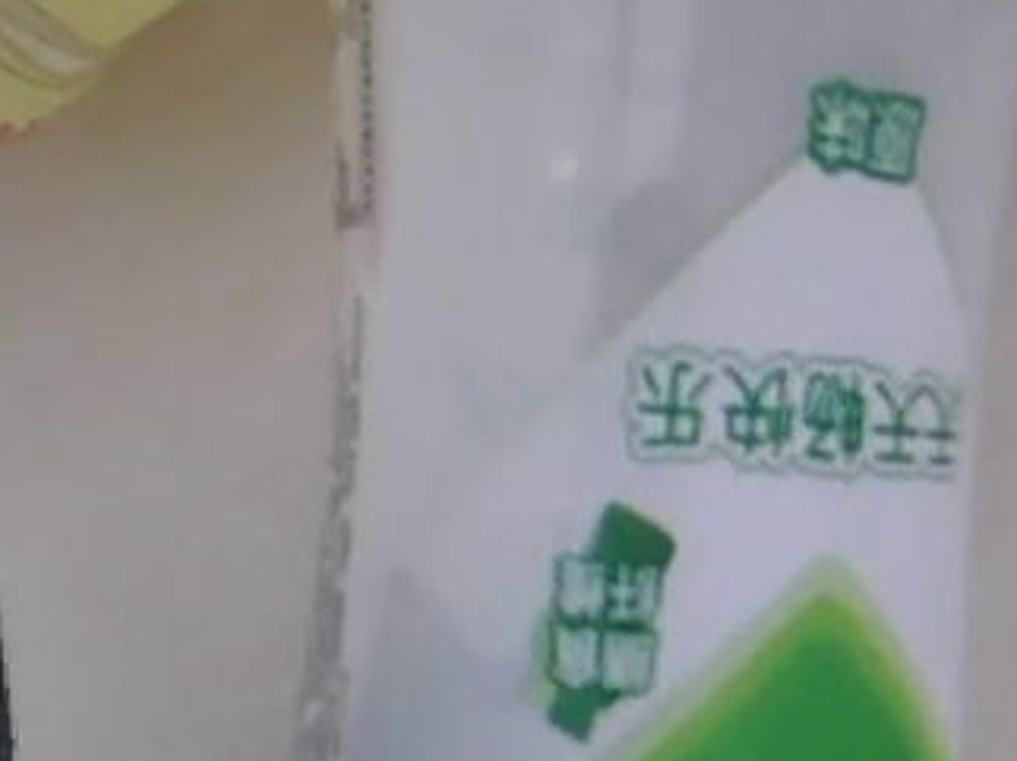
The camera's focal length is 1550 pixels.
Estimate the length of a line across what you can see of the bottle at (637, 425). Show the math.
Physical size ≈ 5.1 cm
Endpoints: (340, 407), (968, 445)
Apparent size = √((968 − 340)² + (445 − 407)²) = 629 px
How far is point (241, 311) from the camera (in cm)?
18.8
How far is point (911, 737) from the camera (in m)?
0.119
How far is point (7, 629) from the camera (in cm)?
19.0
